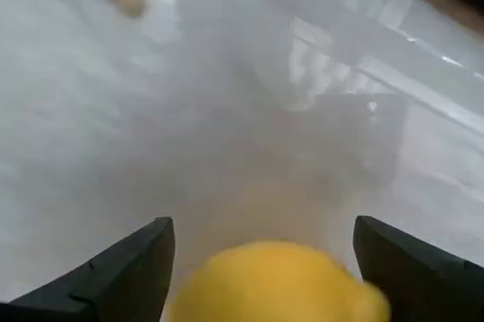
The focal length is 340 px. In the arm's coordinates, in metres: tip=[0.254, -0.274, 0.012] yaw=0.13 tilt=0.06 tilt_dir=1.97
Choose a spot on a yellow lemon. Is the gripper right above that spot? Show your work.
Yellow lemon: at (276, 302)
Going straight down, the gripper lands at: (265, 232)
Gap right in the picture ~ 0.001 m
Gap up in the picture ~ -0.008 m
Picture right, in the arm's axes = (cos(yaw), sin(yaw)) = (cos(0.13), sin(0.13)) = (0.992, 0.130)
Picture up, in the arm's axes = (-sin(yaw), cos(yaw)) = (-0.130, 0.992)
Move = gap right * picture right + gap up * picture up = 0.001 * (0.992, 0.130) + (-0.008) * (-0.130, 0.992) = (0.002, -0.008) m
Target = tip + move = (0.254, -0.274) + (0.002, -0.008) = (0.256, -0.282) m
Distance to move = sqrt(0.002**2 + (-0.008)**2) = 0.008 m
Lined up (within 0.02 m)? 0.008 < 0.02, so yes
